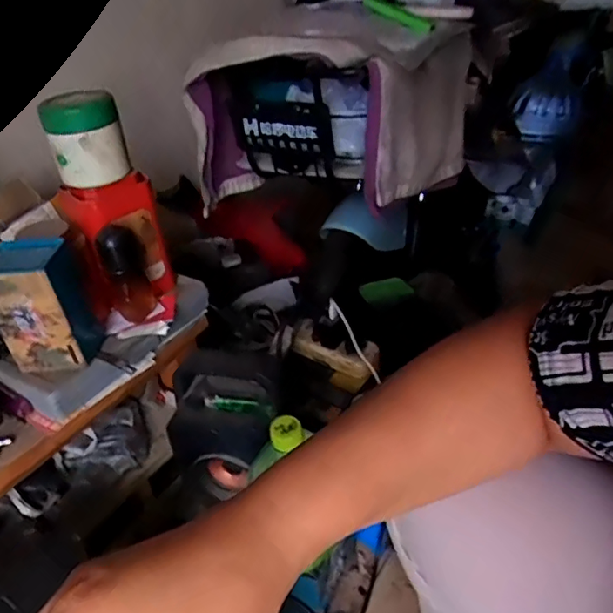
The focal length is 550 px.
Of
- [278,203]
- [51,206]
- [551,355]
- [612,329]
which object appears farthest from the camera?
[278,203]

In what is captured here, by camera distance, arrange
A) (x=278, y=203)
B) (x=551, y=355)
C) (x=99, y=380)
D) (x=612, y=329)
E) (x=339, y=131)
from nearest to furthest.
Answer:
(x=612, y=329) → (x=551, y=355) → (x=99, y=380) → (x=339, y=131) → (x=278, y=203)

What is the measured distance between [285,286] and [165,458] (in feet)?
1.073

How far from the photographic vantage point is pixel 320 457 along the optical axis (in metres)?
0.265

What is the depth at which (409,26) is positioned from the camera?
26.45 inches

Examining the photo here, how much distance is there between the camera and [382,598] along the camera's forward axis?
2.557ft

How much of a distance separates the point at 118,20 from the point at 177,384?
2.339 feet

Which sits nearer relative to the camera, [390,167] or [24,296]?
[24,296]

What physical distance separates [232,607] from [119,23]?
1.038 meters

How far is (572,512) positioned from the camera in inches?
14.17

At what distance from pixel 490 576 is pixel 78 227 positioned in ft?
1.731

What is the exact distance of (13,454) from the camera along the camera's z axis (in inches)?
20.86

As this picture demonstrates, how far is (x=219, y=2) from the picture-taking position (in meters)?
1.260

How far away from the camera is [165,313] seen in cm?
64.0

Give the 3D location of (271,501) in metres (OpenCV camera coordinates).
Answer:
(-0.016, 0.087, 0.243)

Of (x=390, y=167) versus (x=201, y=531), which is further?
(x=390, y=167)

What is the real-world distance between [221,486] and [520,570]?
0.398 m

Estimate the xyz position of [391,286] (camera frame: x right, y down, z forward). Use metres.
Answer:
(0.138, -0.032, 0.894)

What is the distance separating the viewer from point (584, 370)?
0.903ft

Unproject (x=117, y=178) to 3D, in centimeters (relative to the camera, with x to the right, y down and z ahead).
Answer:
(-20.3, -13.8, 59.3)

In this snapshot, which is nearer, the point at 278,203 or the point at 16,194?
the point at 16,194

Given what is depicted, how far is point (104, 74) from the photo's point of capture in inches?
41.04

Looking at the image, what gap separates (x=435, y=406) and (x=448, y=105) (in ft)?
2.002
